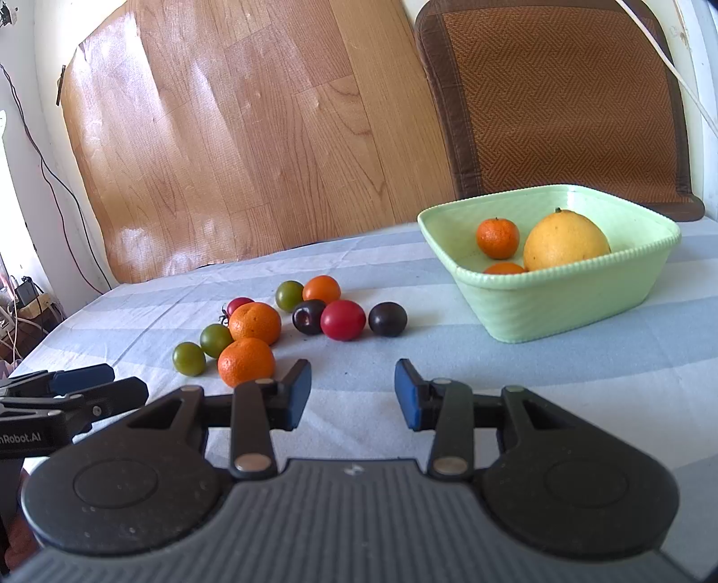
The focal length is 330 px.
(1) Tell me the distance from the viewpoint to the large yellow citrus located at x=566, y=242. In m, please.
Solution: Maybe 0.170 m.
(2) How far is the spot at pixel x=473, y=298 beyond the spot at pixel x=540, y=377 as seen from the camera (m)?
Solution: Just about 0.026 m.
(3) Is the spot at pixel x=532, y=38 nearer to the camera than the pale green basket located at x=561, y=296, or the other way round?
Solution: It's the pale green basket located at x=561, y=296.
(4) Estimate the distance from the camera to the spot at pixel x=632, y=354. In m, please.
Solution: 0.136 m or so.
